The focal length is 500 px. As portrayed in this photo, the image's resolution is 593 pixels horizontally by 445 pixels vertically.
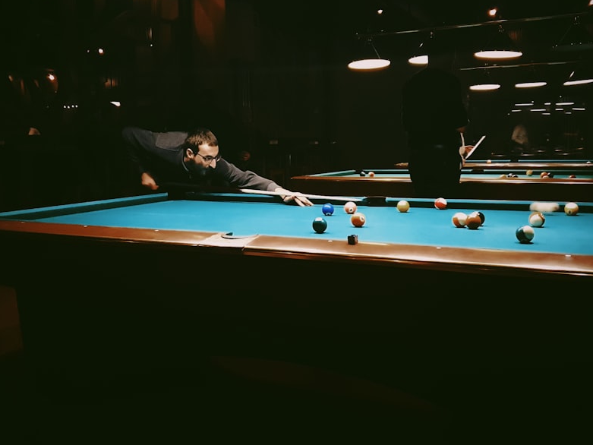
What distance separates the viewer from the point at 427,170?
3922 millimetres

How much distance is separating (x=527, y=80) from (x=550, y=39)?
2.32 ft

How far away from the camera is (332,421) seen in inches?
82.5

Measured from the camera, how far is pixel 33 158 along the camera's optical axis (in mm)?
5009

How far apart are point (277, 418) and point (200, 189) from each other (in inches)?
66.7

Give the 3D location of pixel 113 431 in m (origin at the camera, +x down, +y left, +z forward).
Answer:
(0.85, 0.74, 2.08)

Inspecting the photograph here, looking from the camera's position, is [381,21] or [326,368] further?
[381,21]

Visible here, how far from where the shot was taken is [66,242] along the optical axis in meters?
1.81

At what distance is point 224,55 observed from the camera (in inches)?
237

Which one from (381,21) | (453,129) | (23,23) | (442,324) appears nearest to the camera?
(442,324)

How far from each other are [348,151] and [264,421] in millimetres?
8757

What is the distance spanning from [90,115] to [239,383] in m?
4.28

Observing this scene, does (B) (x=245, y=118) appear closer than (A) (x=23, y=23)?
No

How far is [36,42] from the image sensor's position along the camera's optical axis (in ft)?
17.6

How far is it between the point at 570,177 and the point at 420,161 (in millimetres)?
1445

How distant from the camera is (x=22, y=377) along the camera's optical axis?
8.60 feet

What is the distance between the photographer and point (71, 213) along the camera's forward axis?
255cm

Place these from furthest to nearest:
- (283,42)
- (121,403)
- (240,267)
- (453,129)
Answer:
(283,42) → (453,129) → (121,403) → (240,267)

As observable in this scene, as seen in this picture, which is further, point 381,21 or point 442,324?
point 381,21

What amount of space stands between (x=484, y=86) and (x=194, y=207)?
577 cm

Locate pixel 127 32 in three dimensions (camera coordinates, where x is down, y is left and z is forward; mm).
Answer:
(-2074, 1845, 5390)

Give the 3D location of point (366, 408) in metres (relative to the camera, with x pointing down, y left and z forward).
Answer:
(0.69, -0.26, 1.89)

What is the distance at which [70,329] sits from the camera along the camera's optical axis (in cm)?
231
